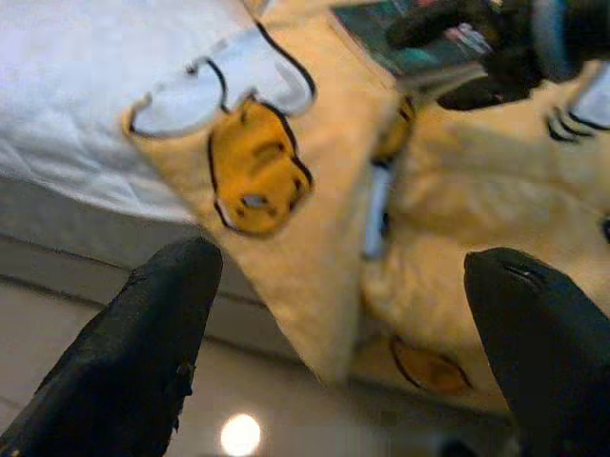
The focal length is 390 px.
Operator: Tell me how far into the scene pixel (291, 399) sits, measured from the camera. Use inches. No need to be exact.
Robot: 32 in
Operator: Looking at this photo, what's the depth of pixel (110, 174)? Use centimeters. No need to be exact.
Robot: 49 cm
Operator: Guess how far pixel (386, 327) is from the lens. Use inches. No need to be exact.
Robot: 15 in
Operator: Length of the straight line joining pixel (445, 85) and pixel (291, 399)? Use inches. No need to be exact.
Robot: 26 in
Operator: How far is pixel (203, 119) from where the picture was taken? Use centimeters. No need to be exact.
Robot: 41 cm
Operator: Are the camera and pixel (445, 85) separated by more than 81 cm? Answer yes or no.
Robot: no
